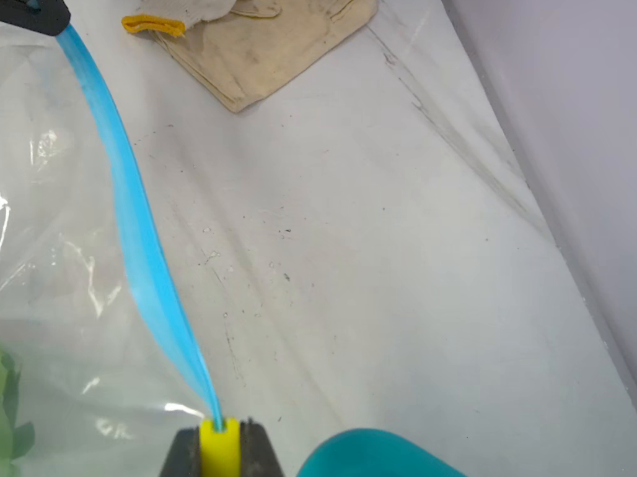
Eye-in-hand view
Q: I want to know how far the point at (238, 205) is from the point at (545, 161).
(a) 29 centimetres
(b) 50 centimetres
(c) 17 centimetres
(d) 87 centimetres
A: a
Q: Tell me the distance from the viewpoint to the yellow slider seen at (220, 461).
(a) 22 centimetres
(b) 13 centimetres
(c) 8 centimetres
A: c
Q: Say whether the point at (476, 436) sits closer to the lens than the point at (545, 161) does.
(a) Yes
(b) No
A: a
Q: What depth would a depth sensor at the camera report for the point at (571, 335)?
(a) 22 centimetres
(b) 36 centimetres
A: b
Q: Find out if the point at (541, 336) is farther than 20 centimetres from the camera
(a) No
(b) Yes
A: b
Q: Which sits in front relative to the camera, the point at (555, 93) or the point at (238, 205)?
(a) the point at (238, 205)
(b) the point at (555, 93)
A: a
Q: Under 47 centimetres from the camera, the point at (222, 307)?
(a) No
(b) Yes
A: b
